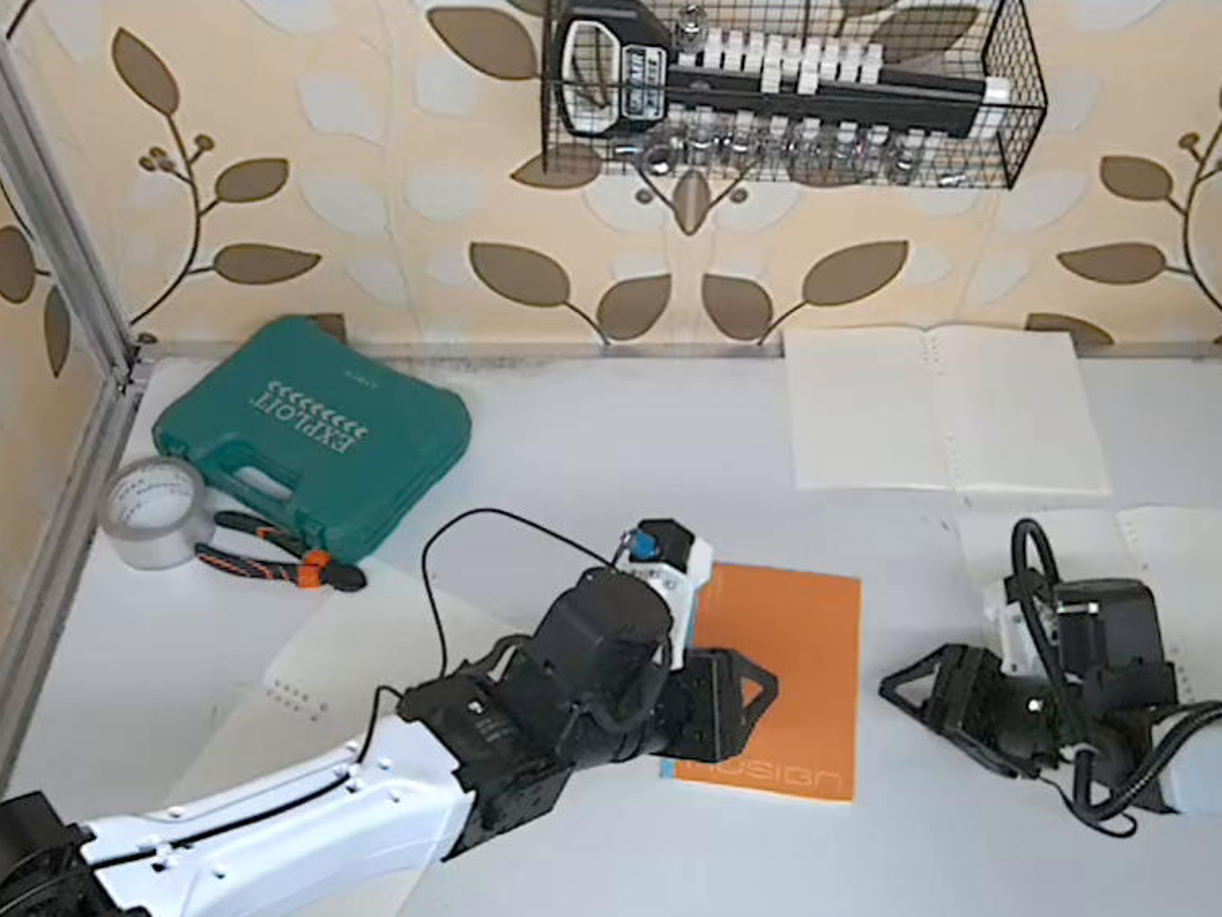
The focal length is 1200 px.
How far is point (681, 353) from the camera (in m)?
1.266
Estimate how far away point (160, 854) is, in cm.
46.9
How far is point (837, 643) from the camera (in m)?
1.010
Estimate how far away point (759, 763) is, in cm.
93.7
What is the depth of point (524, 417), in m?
1.178
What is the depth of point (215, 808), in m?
0.504
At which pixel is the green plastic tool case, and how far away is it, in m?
(293, 428), 1.106 m
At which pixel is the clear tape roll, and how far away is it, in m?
(158, 511), 1.103 m
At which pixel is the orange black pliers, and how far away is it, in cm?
(309, 569), 105.3 cm
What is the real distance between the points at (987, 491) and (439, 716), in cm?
67.8
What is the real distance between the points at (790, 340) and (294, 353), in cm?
50.4
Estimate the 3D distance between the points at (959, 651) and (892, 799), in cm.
13.2
